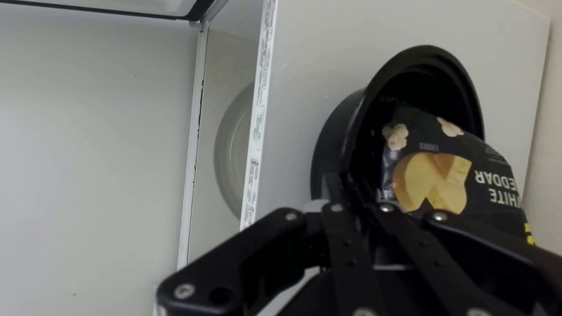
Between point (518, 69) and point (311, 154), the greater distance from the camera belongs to point (518, 69).
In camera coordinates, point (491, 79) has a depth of 14 inches.
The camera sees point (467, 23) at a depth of 13 inches.
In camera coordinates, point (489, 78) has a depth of 14 inches.
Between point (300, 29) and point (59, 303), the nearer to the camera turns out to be point (300, 29).
